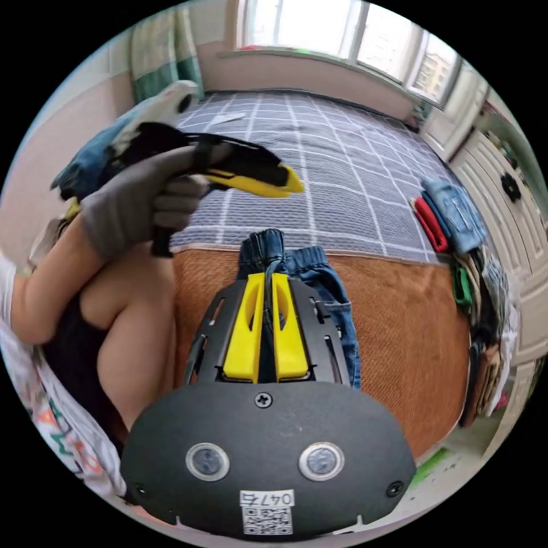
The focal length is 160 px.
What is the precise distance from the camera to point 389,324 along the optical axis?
30.5cm

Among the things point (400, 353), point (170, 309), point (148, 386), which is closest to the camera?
point (148, 386)

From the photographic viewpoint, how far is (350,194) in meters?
0.41

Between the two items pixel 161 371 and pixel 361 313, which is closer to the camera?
pixel 161 371

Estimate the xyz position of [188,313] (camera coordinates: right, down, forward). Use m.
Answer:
(-0.164, 0.064, 0.268)

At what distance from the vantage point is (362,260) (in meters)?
0.35

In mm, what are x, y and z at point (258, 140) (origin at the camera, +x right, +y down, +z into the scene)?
(-67, -518, 466)

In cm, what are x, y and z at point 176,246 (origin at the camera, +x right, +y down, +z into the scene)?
(-21.3, -6.8, 30.2)

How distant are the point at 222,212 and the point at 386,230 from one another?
17.64 inches

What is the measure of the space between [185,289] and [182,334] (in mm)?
85

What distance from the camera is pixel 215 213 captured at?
338 millimetres

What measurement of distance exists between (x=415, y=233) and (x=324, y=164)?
386mm

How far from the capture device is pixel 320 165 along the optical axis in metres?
0.44

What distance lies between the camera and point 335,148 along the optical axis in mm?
506

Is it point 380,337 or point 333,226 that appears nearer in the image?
point 380,337

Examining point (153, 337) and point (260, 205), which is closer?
point (153, 337)

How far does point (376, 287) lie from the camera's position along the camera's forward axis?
329 millimetres

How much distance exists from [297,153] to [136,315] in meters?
0.62

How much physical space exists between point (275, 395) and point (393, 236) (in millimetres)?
510

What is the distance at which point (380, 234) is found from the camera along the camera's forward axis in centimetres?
38.3

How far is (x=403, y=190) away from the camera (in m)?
0.47

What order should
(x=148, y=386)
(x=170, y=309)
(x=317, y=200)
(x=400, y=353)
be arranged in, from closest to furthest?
(x=148, y=386) → (x=170, y=309) → (x=400, y=353) → (x=317, y=200)

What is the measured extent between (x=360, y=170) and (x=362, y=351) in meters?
0.61
